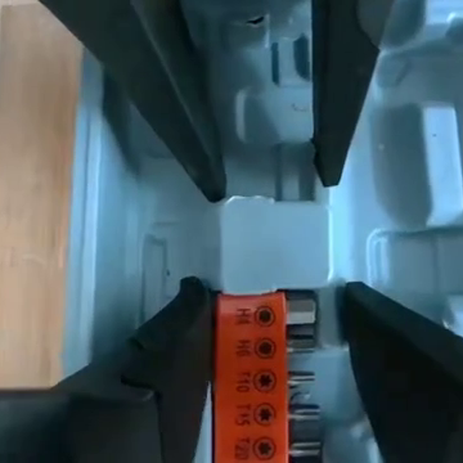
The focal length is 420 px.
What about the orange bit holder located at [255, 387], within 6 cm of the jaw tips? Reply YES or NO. YES
